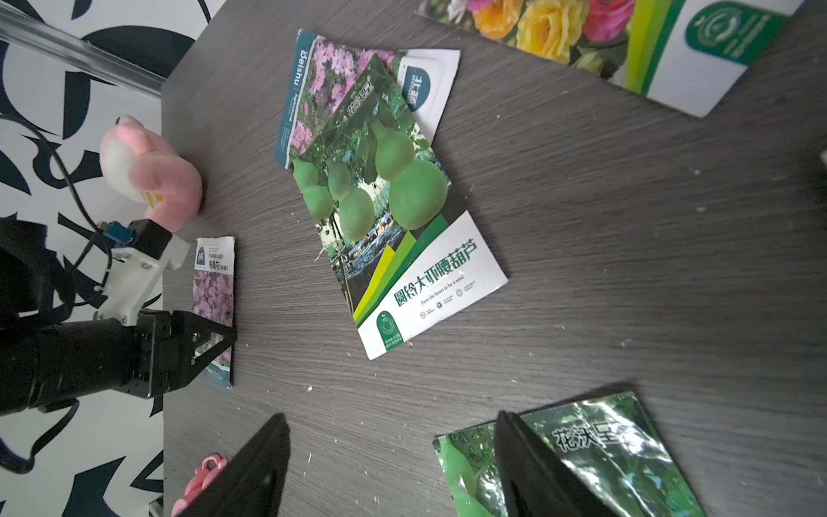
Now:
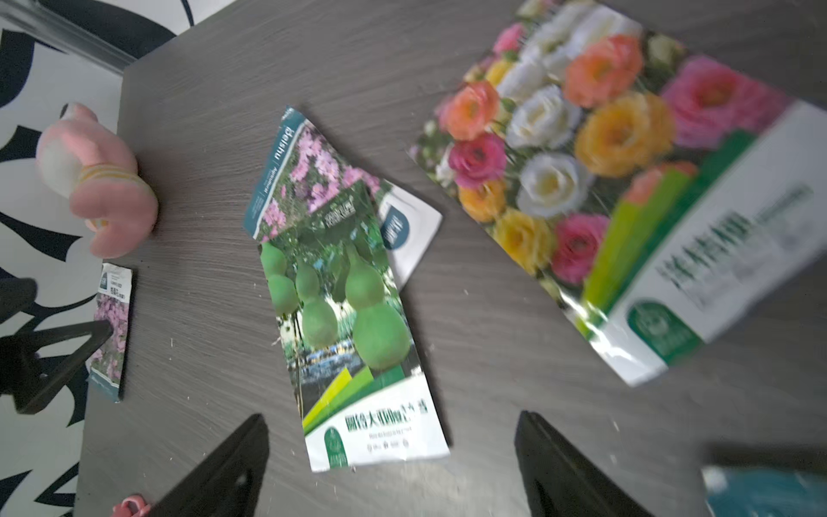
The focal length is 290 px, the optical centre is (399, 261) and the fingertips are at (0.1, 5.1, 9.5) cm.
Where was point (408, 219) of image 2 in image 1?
[426, 70]
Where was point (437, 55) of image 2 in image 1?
out of view
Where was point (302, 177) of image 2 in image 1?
[321, 85]
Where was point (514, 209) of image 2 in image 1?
[534, 0]
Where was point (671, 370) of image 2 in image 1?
[752, 71]
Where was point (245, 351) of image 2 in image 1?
[292, 278]
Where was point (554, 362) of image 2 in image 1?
[608, 139]
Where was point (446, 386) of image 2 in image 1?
[493, 219]
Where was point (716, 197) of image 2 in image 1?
out of view
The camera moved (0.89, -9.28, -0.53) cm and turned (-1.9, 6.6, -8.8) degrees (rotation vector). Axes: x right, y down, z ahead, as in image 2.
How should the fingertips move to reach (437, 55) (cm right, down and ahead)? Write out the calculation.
Match in image 1: out of view, so can't triangulate
Depth by eye ≈ 19.6 cm
Right of the camera ≈ 2.6 cm
Down from the camera ≈ -13.0 cm
From the fingertips = (right, down, depth) − fingertips = (2.6, -13.0, 19.6) − (0.1, 5.1, 9.5) = (2.5, -18.1, 10.1) cm
Between the fingers? no
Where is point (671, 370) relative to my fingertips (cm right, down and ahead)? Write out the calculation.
Match in image 1: (752, 71)
Lens distortion: small, but non-square pixels can throw off triangulation
Depth by eye ≈ 12.6 cm
Right of the camera ≈ 11.9 cm
Down from the camera ≈ 4.4 cm
From the fingertips = (right, down, depth) − fingertips = (11.9, 4.4, 12.6) − (0.1, 5.1, 9.5) = (11.8, -0.7, 3.1) cm
Between the fingers? no
